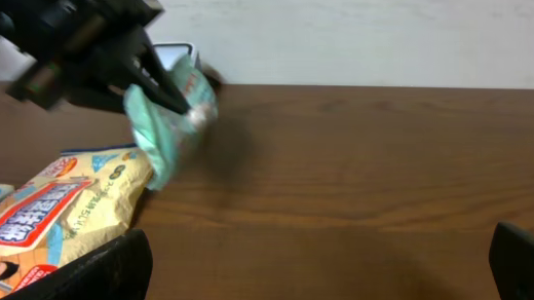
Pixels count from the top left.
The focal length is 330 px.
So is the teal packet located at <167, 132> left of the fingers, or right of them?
Left
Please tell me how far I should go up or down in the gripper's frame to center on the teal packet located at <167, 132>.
3.0 cm down
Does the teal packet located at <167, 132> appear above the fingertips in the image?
Yes
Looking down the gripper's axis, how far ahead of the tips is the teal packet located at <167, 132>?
15.9 cm
